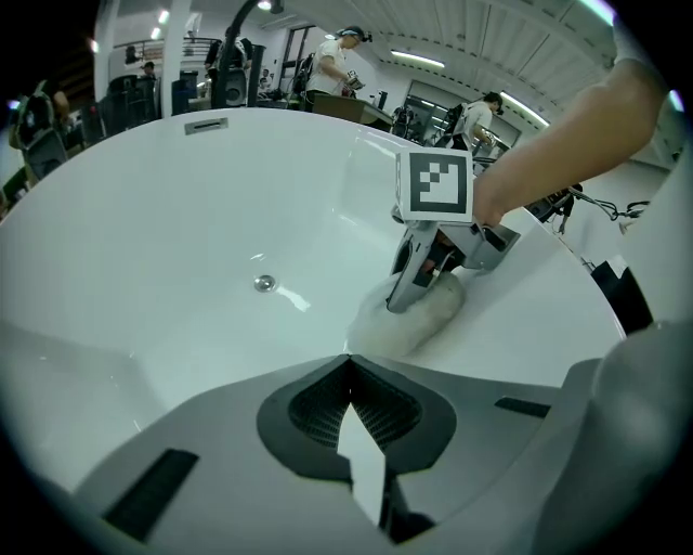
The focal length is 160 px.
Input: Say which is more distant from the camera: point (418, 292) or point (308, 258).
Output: point (308, 258)
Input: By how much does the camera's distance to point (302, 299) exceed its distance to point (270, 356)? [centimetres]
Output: 12.5
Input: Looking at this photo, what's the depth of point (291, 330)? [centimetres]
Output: 41.3
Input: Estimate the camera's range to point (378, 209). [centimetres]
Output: 77.6
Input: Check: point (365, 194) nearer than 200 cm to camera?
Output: yep
